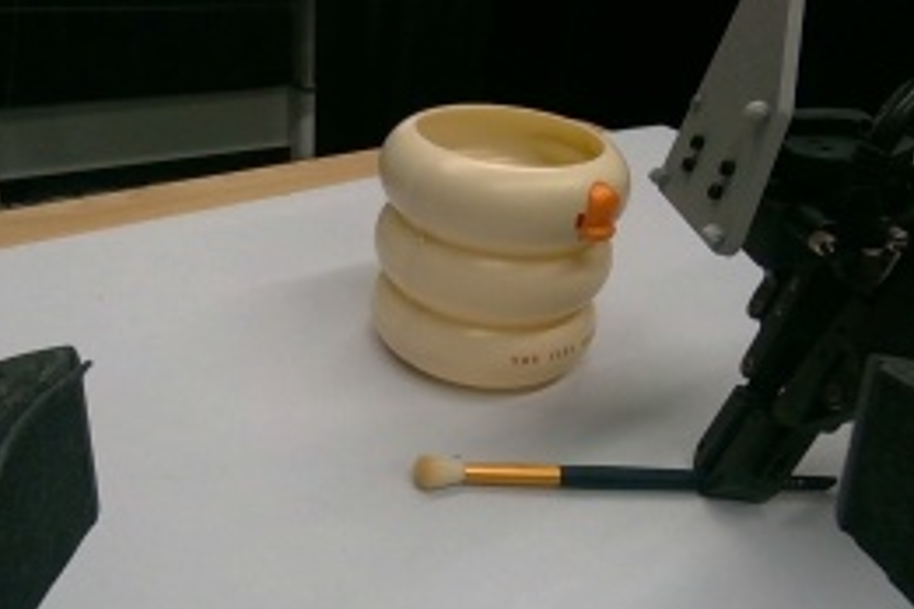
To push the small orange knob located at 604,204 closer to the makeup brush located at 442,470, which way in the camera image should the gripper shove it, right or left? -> left
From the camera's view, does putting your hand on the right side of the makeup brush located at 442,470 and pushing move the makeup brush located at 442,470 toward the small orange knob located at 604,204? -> no
